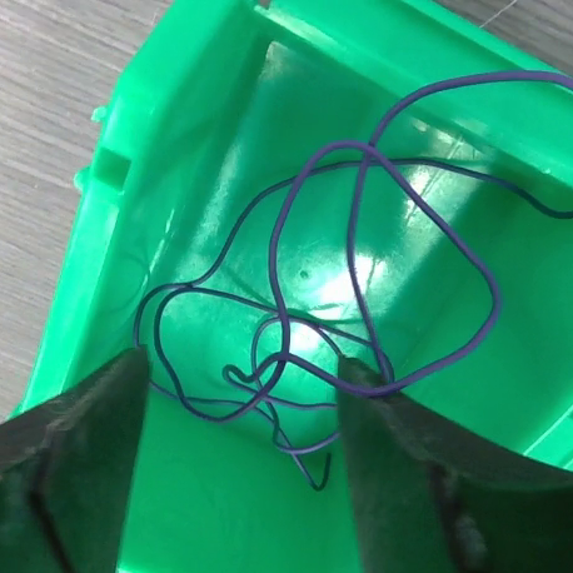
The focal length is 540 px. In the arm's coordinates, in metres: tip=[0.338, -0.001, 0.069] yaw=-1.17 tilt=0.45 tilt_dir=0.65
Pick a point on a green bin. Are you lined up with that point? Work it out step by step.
Green bin: at (260, 80)
Going straight down, the gripper lands at: (260, 281)
Offset right in the image ≈ -0.001 m
Offset up in the image ≈ 0.070 m
Image right, in the arm's axes = (cos(yaw), sin(yaw)) = (cos(-1.17), sin(-1.17)) = (0.390, -0.921)
Image up, in the arm's axes = (-sin(yaw), cos(yaw)) = (0.921, 0.390)
Move = offset right * image right + offset up * image up = -0.001 * (0.390, -0.921) + 0.070 * (0.921, 0.390) = (0.064, 0.028) m
Goal = tip + move = (0.338, -0.001) + (0.064, 0.028) = (0.402, 0.027) m
Length of the move = sqrt(0.064^2 + 0.028^2) = 0.070 m
Lined up (within 0.02 m)? 0.070 >= 0.02, so no
